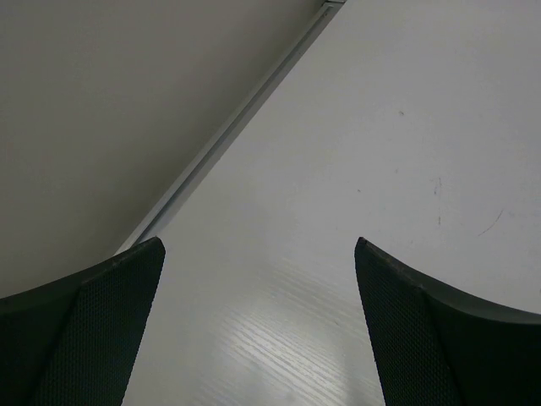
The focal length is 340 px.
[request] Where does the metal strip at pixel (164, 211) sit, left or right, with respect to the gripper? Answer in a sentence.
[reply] The metal strip at pixel (164, 211) is positioned to the gripper's left.
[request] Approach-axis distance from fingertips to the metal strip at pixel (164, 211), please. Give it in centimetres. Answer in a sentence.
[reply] Only counting the approach direction, the metal strip at pixel (164, 211) is forward of the fingertip plane by 13.5 centimetres.
